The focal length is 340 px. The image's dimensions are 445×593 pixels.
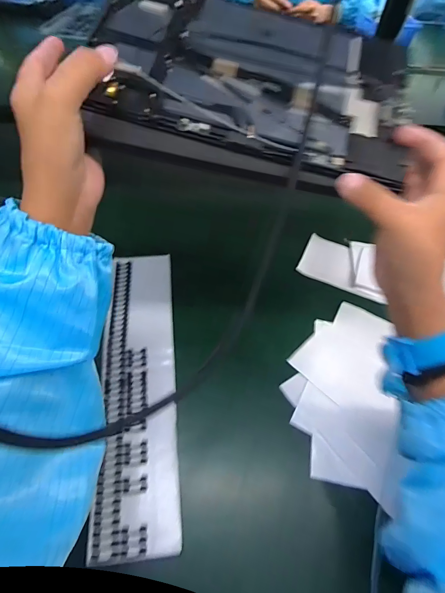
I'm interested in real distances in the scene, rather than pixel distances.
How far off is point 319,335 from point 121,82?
291mm

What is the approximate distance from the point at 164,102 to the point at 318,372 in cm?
27.5

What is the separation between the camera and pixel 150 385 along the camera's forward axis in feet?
1.093

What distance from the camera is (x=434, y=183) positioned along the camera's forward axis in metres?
0.226

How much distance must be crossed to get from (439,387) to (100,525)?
26.9cm

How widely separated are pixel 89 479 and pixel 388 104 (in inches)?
13.26

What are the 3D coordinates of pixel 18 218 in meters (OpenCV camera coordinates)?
(-0.118, -0.046, 0.198)

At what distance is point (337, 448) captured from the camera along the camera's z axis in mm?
308

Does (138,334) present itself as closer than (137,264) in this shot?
Yes

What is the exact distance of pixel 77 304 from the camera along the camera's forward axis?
20.5cm

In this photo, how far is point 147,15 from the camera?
26.4 cm

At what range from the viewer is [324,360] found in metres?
0.352

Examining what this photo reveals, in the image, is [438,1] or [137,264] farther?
[438,1]

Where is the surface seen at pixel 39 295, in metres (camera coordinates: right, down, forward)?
(-0.103, 0.000, 0.192)

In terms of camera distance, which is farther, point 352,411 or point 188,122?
point 352,411

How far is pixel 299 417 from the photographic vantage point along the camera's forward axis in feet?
1.051

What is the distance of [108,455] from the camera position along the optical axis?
0.295 meters

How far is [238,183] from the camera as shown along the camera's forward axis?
469 mm

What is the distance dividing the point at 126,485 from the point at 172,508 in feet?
0.141

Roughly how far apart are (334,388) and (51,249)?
10.92 inches

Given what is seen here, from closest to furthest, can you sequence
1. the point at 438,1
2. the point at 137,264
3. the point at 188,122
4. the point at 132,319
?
the point at 188,122, the point at 132,319, the point at 137,264, the point at 438,1

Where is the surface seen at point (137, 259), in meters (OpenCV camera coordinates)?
(-0.106, -0.046, 0.428)

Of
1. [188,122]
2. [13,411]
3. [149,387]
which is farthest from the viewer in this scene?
[149,387]
